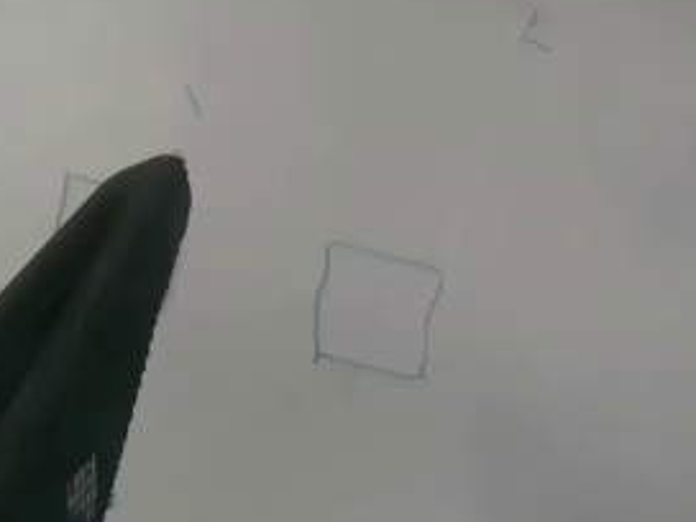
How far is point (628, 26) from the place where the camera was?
1.158 feet

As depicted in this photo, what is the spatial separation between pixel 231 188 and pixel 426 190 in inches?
3.20

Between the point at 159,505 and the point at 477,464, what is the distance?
0.428 ft

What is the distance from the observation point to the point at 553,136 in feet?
1.16

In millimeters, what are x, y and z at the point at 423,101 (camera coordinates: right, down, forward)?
(33, -69, 352)

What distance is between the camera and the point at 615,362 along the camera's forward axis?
350 millimetres

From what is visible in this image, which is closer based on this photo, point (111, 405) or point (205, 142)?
point (111, 405)

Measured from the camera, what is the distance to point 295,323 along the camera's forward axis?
0.35 m

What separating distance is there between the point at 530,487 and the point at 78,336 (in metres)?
0.29

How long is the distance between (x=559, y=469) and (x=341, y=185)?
15.1 cm

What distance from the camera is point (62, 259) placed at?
10.1 centimetres

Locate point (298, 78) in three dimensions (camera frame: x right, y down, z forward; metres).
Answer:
(-0.020, -0.077, 0.352)

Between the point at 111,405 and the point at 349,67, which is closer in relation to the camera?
the point at 111,405

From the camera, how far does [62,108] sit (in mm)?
351

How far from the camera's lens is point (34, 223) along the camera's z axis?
35.0 centimetres

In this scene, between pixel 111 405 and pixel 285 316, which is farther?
pixel 285 316

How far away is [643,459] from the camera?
34.9 cm

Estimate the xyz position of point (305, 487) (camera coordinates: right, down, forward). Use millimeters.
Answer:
(-16, 93, 349)

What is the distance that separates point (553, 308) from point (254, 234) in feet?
0.43

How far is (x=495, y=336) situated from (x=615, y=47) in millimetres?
137

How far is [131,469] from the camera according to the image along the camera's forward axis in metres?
0.35
